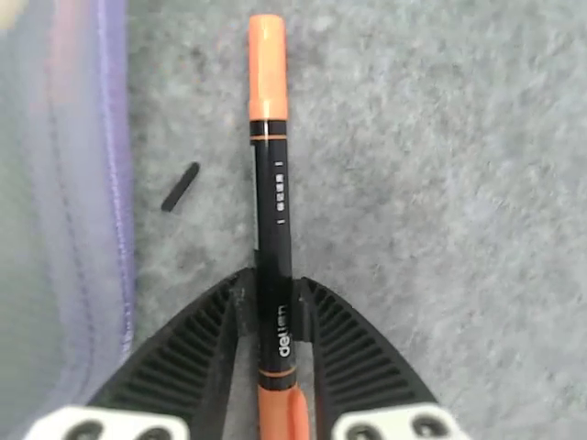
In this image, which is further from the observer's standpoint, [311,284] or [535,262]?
[535,262]

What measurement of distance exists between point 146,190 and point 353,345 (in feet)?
0.239

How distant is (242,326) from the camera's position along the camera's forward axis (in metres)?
0.118

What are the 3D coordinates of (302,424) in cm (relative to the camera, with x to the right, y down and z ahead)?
(0.4, 7.1, 14.2)

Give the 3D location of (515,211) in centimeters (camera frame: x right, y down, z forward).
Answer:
(9.3, -0.2, 17.1)

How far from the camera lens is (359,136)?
5.48 inches

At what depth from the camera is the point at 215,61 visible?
12.2 centimetres

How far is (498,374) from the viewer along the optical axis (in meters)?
0.182

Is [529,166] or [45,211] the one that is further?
[529,166]

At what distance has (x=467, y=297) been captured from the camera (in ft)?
0.550

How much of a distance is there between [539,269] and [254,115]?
144 mm

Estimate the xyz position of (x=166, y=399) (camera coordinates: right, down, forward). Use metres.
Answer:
(-0.024, 0.036, 0.083)

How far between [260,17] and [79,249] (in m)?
0.084

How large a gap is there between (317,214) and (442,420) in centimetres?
7.7

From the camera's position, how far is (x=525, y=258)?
177mm

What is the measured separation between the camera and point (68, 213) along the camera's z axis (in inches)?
4.58

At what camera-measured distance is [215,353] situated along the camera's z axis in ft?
0.319

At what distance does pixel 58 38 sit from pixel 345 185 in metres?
0.092

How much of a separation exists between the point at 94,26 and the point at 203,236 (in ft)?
0.213

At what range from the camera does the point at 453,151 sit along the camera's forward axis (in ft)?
0.505

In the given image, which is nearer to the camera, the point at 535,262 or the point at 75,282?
the point at 75,282
